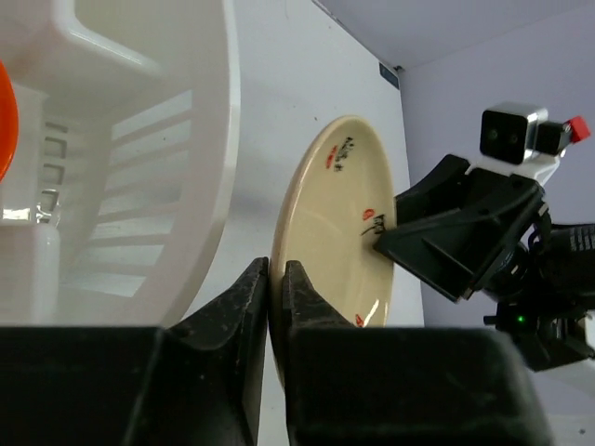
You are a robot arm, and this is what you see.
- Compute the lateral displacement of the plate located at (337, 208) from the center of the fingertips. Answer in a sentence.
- The sideways correction needed to align the end effector with the plate located at (337, 208) is 3.1 cm right.
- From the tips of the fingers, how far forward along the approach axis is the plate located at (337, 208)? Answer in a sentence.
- Along the gripper's pointing direction, the plate located at (337, 208) lies ahead of the fingertips by 5.4 cm.
